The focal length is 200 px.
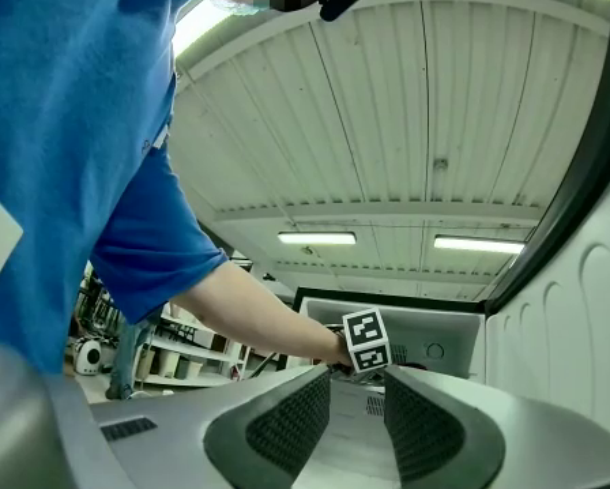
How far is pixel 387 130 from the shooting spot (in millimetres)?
1596

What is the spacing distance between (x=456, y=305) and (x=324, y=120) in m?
1.91

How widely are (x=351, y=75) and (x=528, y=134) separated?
5.037 feet

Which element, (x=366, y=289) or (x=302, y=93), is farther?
(x=366, y=289)

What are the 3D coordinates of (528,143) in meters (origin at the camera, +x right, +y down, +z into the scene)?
(1.814, -0.960, 1.011)

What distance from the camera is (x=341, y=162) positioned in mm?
2095

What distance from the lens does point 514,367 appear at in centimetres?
13.1

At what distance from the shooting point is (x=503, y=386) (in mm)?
142

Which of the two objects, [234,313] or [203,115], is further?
[203,115]

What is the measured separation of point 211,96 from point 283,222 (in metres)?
2.06

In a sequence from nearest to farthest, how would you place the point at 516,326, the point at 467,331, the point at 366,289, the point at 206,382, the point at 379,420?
the point at 516,326, the point at 467,331, the point at 379,420, the point at 206,382, the point at 366,289

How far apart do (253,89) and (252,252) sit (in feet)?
11.18

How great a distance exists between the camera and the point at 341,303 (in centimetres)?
40.8

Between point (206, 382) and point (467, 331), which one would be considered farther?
point (206, 382)

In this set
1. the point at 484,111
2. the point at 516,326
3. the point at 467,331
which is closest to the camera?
the point at 516,326

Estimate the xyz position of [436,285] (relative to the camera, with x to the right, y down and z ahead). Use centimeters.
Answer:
(277.2, 85.2, 370.4)

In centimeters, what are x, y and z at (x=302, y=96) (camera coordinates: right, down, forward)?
(-7.4, -127.1, 161.1)

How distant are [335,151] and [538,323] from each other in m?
2.16

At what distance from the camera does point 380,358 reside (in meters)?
0.29

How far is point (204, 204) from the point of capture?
3.66m

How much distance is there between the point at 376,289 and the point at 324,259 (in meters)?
1.78

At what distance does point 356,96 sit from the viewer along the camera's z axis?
145.4cm

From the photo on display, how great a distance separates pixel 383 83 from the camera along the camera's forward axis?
128.7cm
